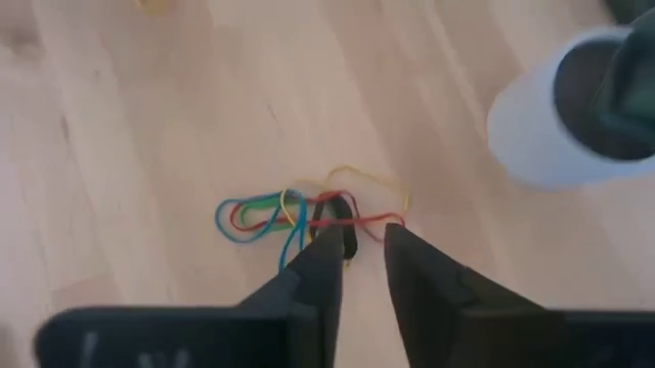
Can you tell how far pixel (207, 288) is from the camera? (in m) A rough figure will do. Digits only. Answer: 0.25
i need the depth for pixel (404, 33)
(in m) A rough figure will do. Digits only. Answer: 0.29
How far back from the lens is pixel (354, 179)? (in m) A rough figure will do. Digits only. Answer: 0.27
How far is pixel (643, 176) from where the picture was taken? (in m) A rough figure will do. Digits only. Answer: 0.28
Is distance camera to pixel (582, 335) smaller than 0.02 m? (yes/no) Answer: no
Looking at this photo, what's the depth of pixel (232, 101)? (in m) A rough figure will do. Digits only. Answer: 0.28
